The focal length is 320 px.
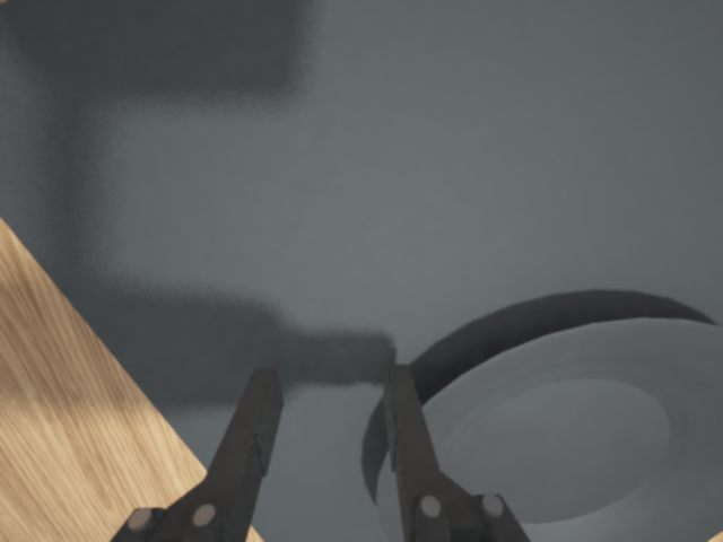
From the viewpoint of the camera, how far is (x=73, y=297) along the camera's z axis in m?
0.124

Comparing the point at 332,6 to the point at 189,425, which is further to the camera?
the point at 189,425

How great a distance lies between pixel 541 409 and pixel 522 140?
118 millimetres

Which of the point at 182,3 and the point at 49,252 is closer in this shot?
the point at 182,3

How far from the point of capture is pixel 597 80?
9.9 centimetres

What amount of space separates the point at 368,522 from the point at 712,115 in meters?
0.238

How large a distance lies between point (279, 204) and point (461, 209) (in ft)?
0.208

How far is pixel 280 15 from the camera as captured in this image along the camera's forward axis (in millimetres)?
90

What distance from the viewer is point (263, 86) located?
9.7 cm

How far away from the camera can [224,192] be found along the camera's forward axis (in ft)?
0.360

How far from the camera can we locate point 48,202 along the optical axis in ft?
0.360

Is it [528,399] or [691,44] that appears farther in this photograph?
[528,399]

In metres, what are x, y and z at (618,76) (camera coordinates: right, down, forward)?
(0.078, -0.059, 0.098)

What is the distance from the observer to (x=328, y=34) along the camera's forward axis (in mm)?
92

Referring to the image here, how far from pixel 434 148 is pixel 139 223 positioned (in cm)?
10.4

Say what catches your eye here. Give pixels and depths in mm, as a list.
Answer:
- plate (589, 434): 156 mm

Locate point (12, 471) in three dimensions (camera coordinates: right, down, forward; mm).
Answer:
(-177, 102, 164)

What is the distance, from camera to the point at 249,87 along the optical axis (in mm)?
97
